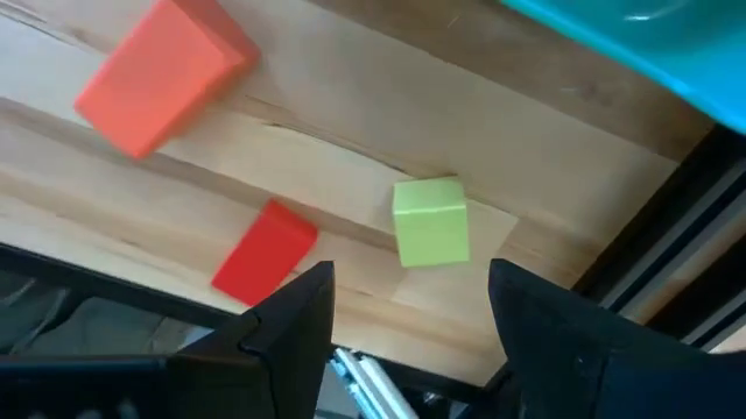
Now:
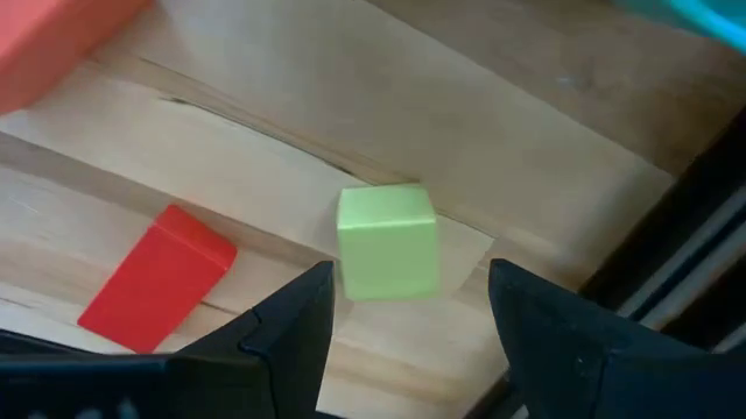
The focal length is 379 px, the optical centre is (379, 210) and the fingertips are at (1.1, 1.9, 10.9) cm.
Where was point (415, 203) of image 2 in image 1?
[451, 192]
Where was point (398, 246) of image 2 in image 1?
[437, 225]
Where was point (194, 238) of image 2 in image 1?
[287, 222]
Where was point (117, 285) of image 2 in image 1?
[235, 258]
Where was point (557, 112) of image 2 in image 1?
[566, 115]
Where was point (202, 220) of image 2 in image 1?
[292, 209]
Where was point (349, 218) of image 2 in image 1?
[400, 205]
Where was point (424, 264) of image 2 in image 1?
[457, 238]
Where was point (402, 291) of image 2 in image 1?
[441, 258]
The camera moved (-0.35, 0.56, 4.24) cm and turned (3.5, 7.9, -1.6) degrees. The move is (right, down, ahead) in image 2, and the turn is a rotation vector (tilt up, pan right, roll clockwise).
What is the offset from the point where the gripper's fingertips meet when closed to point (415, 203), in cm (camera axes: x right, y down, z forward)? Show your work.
Same point in image 1: (451, 192)
Lens distortion: small
Corrected for the turn = (451, 192) rotated by (-3.5, -7.9, 1.6) degrees = (398, 217)
Disparity in x = 398 − 415 = -17 px
Pixels from centre = 398 − 379 = 19 px
Depth = (focal length × move right − pixels from centre × move ahead) / disparity = (379 × (-0.35) − 19 × 4.24) / (-17) = (-132.65 − 80.56) / (-17) = -213.21 / (-17) = 12.5 cm
Right of the camera = (x − centre x) × depth / focal length = (415 − 379) × 12.5 / 379 = 1.2 cm
Down from the camera = (y − centre y) × depth / focal length = (203 − 210) × 12.5 / 379 = -0.2 cm
From the fingertips = (right, down, depth) − fingertips = (1.2, -0.2, 12.5) − (1.1, 1.9, 10.9) = (0.1, -2.1, 1.6) cm
If I closed now, would that point be between the fingertips? no
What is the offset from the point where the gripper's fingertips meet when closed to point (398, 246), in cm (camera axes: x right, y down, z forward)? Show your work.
Same point in image 1: (437, 225)
Lens distortion: small
Corrected for the turn = (437, 225) rotated by (-3.5, -7.9, 1.6) degrees = (384, 249)
Disparity in x = 384 − 398 = -14 px
Pixels from centre = 384 − 379 = 5 px
Depth = (focal length × move right − pixels from centre × move ahead) / disparity = (379 × (-0.35) − 5 × 4.24) / (-14) = (-132.65 − 21.2) / (-14) = -153.85 / (-14) = 11.0 cm
Right of the camera = (x − centre x) × depth / focal length = (398 − 379) × 11.0 / 379 = 0.6 cm
Down from the camera = (y − centre y) × depth / focal length = (246 − 210) × 11.0 / 379 = 1.0 cm
From the fingertips = (right, down, depth) − fingertips = (0.6, 1.0, 11.0) − (1.1, 1.9, 10.9) = (-0.5, -0.9, 0.1) cm
If I closed now, would that point be between the fingertips? yes
